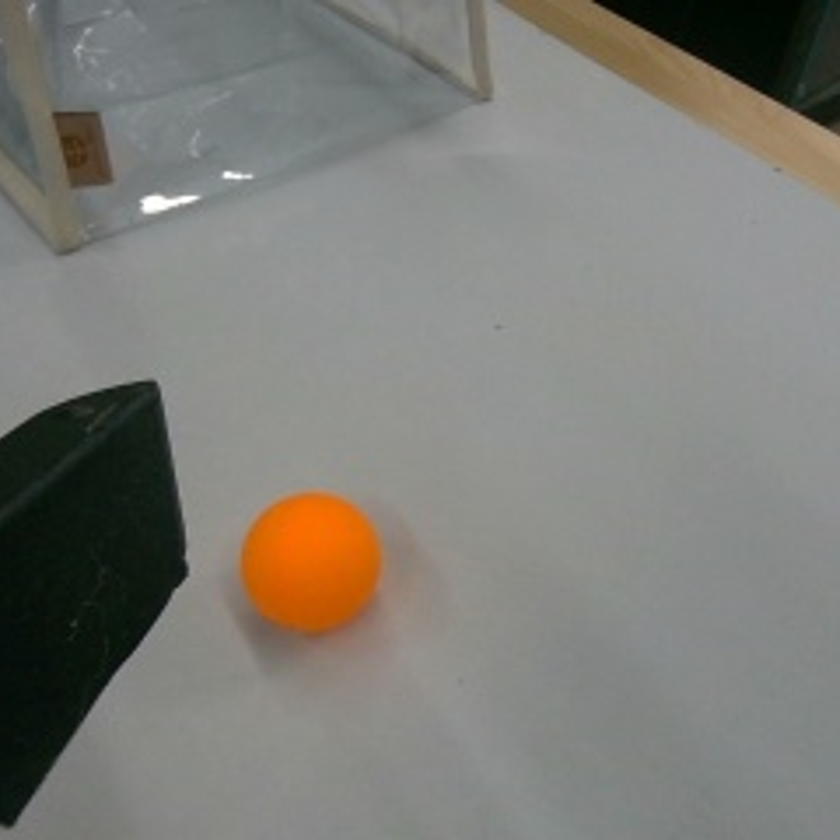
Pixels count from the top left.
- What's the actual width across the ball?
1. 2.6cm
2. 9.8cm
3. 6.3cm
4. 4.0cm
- 4
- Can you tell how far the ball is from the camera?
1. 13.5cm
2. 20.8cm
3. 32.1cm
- 2
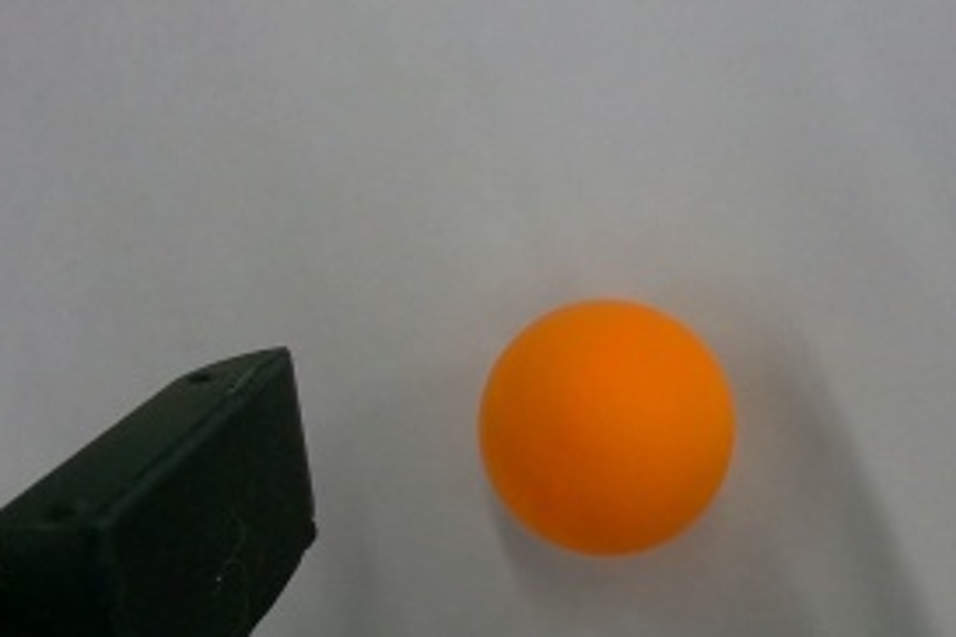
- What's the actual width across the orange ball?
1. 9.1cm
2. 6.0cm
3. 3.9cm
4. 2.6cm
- 3
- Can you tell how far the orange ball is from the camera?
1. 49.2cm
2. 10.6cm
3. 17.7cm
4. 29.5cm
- 2
